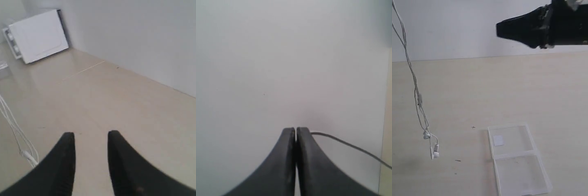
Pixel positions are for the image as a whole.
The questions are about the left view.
**Question:** How about the white box-like appliance located at (37, 36), does it exceed 42 centimeters across? Answer in JSON.
**Answer:** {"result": false}

**Question:** Say the depth of the white box-like appliance located at (37, 36). Report lengths in centimeters. Round it. Answer in JSON.
**Answer:** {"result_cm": 123}

